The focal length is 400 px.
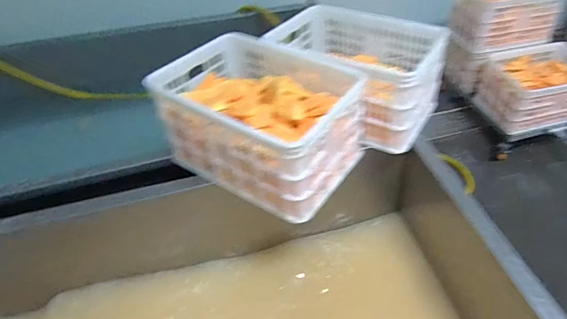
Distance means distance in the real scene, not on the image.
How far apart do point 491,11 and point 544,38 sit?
0.325m

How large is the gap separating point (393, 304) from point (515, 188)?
3.407 feet

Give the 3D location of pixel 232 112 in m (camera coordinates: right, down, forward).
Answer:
(-0.130, -0.127, 1.089)

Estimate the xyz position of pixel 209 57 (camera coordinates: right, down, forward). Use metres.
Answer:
(-0.210, -0.299, 1.200)

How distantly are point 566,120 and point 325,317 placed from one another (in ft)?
4.747

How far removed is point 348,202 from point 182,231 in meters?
0.583

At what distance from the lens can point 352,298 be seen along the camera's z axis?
1.257 m

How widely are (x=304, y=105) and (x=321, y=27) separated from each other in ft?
1.627

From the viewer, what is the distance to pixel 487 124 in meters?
1.967

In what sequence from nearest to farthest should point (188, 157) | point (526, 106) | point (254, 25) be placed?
point (188, 157)
point (526, 106)
point (254, 25)

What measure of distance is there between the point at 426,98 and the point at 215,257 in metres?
0.891

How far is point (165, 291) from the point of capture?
1300 mm

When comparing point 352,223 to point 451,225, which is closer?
point 451,225

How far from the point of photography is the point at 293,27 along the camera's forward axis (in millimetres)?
1332

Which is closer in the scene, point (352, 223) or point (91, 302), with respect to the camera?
point (91, 302)

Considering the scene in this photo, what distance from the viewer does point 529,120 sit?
67.26 inches

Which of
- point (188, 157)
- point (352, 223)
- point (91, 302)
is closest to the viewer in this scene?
point (188, 157)

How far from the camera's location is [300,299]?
4.202 feet

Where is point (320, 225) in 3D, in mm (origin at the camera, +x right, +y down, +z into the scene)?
(146, 247, 1482)

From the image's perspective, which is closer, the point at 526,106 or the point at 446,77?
the point at 526,106

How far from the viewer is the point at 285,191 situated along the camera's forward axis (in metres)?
0.971

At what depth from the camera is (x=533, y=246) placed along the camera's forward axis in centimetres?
181.8

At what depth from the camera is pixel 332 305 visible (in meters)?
1.252
